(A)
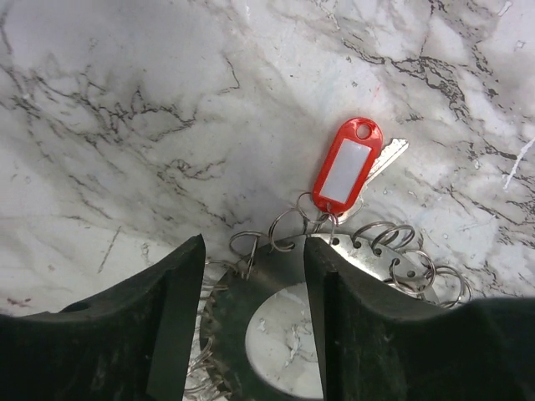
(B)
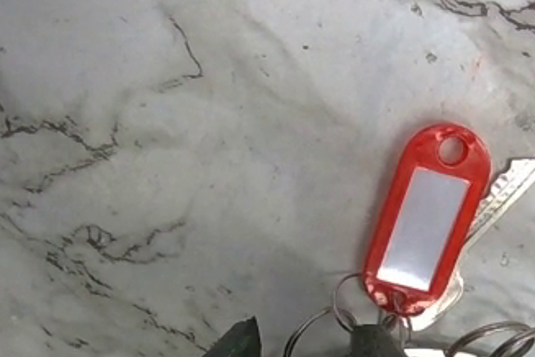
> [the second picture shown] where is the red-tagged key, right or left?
Right
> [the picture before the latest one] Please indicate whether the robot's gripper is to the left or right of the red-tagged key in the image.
Left
